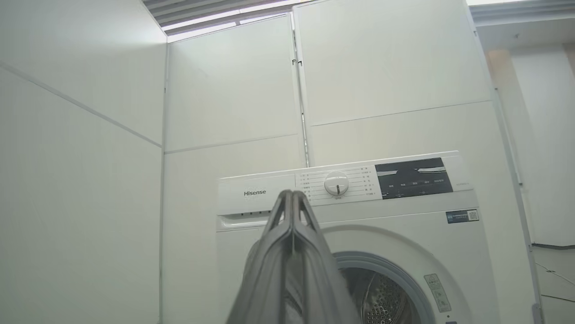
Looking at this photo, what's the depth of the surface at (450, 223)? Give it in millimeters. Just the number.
405

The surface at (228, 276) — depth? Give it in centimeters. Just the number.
43.5

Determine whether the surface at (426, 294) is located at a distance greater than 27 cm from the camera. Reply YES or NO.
YES

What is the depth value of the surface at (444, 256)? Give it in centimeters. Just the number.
39.7

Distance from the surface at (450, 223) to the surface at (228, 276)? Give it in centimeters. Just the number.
43.9

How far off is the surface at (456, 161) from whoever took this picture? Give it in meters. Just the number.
0.411

